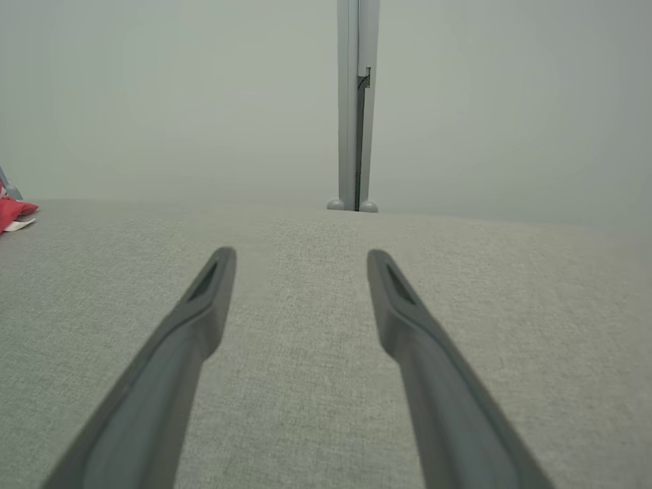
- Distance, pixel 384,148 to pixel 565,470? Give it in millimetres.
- The distance is about 577 millimetres.
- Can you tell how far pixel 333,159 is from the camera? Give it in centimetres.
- Somewhere near 68.8 centimetres.
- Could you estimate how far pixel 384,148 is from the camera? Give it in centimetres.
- Pixel 384,148 sits about 65.8 centimetres away.
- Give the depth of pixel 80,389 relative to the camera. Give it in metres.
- Somewhere near 0.203 metres.
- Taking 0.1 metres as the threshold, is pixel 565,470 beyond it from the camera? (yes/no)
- Yes
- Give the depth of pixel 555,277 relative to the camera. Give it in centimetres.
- It's roughly 29.7 centimetres from the lens.
